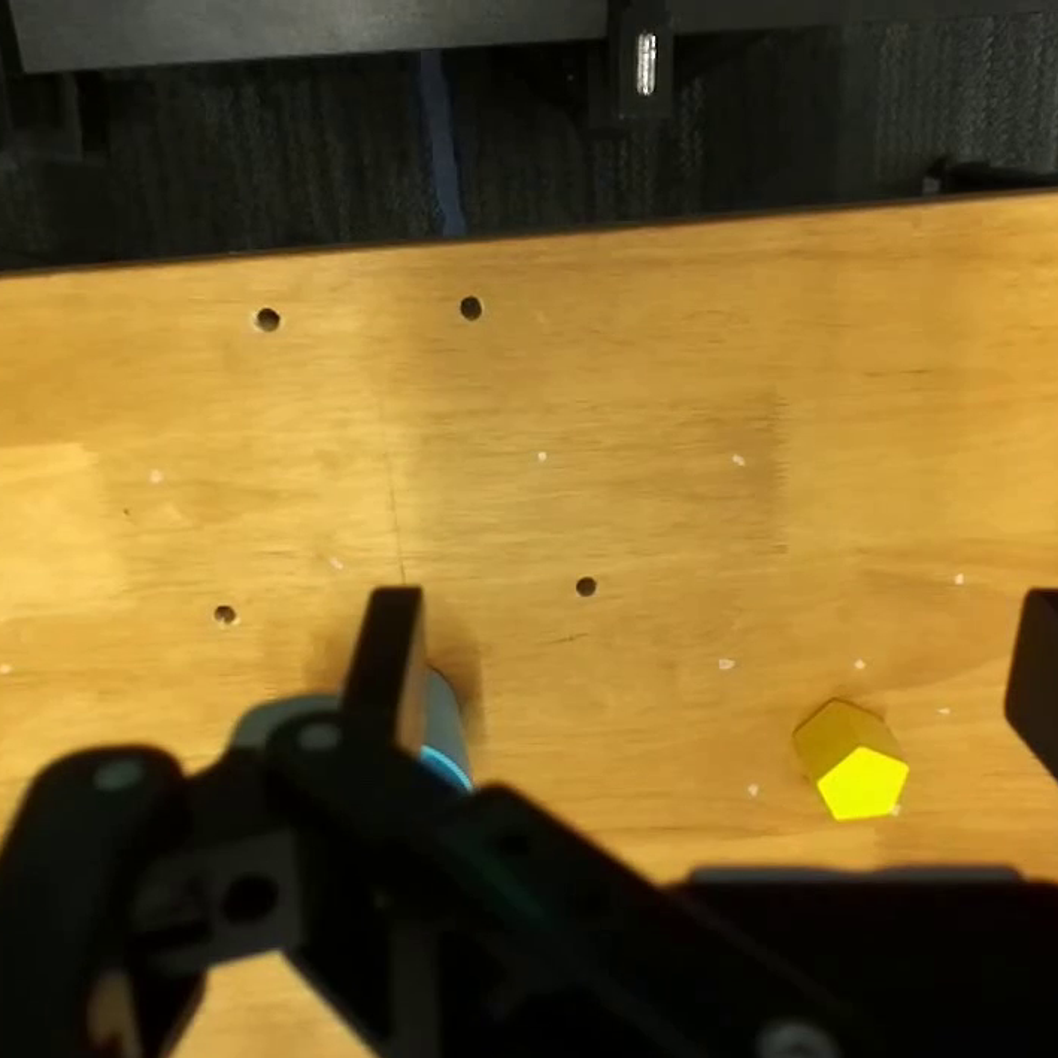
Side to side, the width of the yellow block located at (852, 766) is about 2 in.
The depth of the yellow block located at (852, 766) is 20 in.
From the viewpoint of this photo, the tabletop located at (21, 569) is 19 in away.
